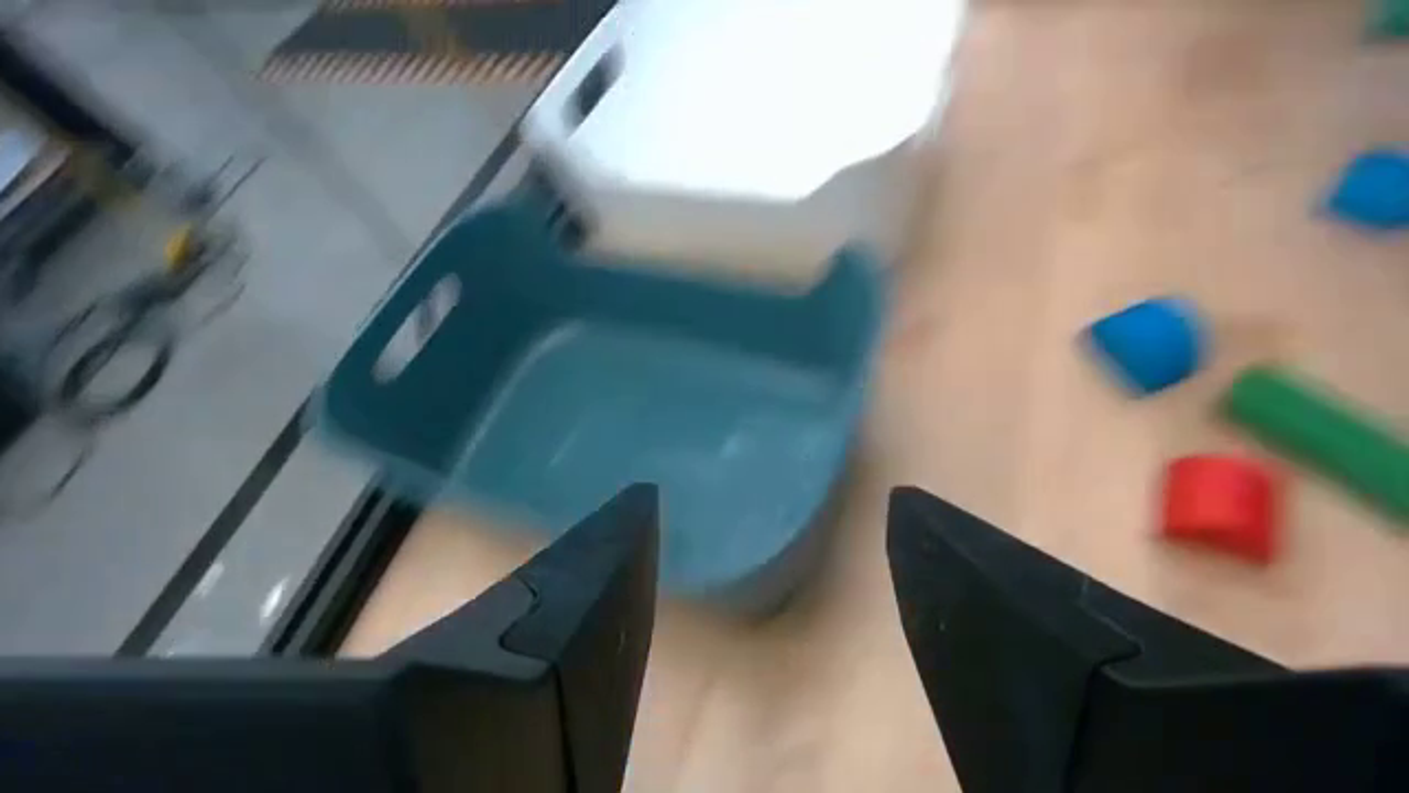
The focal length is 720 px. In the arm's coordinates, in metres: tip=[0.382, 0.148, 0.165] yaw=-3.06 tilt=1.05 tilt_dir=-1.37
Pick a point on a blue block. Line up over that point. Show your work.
Blue block: at (1368, 201)
Where the gripper would land: (844, 773)
Gap right in the image ≈ 0.254 m
Gap up in the image ≈ 0.211 m
Image right, in the arm's axes = (cos(yaw), sin(yaw)) = (cos(-3.06), sin(-3.06)) = (-0.997, -0.082)
Image up, in the arm's axes = (-sin(yaw), cos(yaw)) = (0.082, -0.997)
Move = gap right × image right + gap up × image up = 0.254 × (-0.997, -0.082) + 0.211 × (0.082, -0.997) = (-0.236, -0.231) m
New position = tip + move = (0.382, 0.148) + (-0.236, -0.231) = (0.146, -0.083) m
Length of the move = √((-0.236)² + (-0.231)²) = 0.330 m
Already lined up (within 0.02 m)? 0.330 ≥ 0.02, so no
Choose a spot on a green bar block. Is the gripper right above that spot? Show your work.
Green bar block: at (1304, 421)
Where the gripper would land: (844, 773)
Gap right in the image ≈ 0.180 m
Gap up in the image ≈ 0.104 m
Image right, in the arm's axes = (cos(yaw), sin(yaw)) = (cos(-3.06), sin(-3.06)) = (-0.997, -0.082)
Image up, in the arm's axes = (-sin(yaw), cos(yaw)) = (0.082, -0.997)
Move = gap right × image right + gap up × image up = 0.180 × (-0.997, -0.082) + 0.104 × (0.082, -0.997) = (-0.171, -0.118) m
New position = tip + move = (0.382, 0.148) + (-0.171, -0.118) = (0.211, 0.030) m
Length of the move = √((-0.171)² + (-0.118)²) = 0.208 m
Lined up (within 0.02 m)? 0.208 ≥ 0.02, so no
